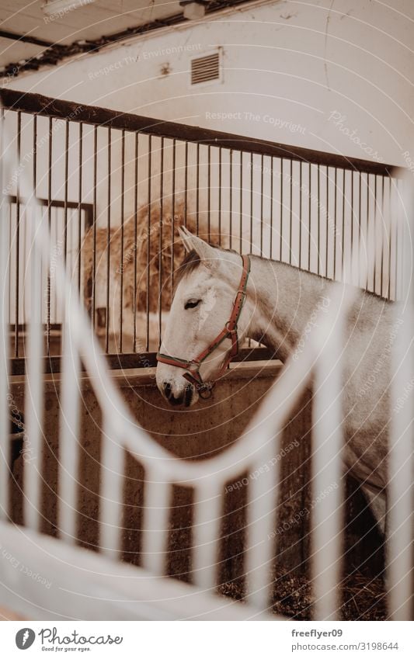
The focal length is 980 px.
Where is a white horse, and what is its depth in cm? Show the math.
Location: (282, 334)
Edge pixels: (179, 273), (389, 415)
Apparent size = sqrt((389 - 179)**2 + (415 - 273)**2) = 254 px
Physical size ~ 95.0 cm
Depth = focal length * physical size / apparent size = 980 * 95.0 / 254 = 366.5 cm
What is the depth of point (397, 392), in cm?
373.6
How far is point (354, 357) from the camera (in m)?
3.694
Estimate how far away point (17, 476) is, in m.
3.656
